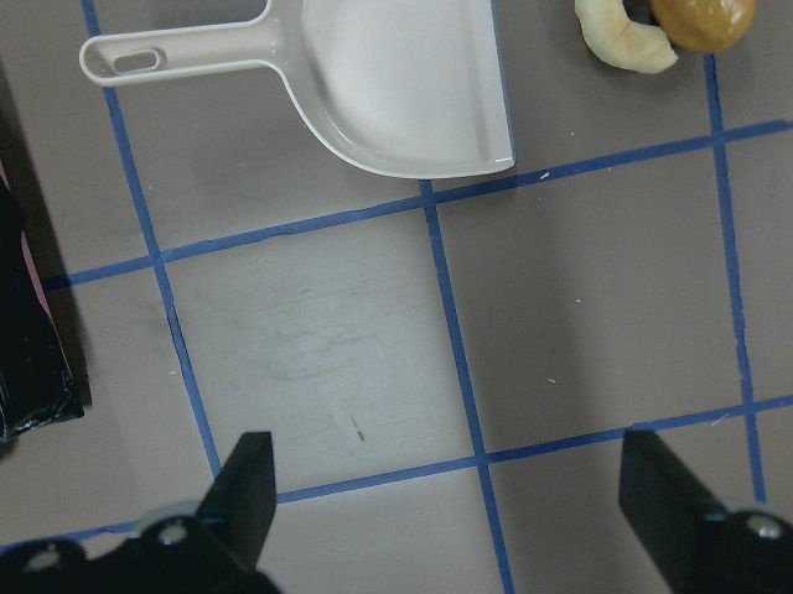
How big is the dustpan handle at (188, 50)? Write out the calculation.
Physical span ~ 13.2 cm
Endpoints: (81, 64), (281, 39)
Span in the image = sqrt((281 - 81)**2 + (64 - 39)**2) = 202 px
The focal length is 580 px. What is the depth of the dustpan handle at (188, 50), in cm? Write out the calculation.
Distance from the camera = focal length * physical span / span in the image = 580 * 13.2 / 202 = 37.9 cm
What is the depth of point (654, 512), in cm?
12.4
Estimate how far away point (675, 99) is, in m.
0.47
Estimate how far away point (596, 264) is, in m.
0.49
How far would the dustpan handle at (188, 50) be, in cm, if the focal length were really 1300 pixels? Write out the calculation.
Distance from the camera = focal length * physical span / span in the image = 1300 * 13.2 / 202 = 85.0 cm
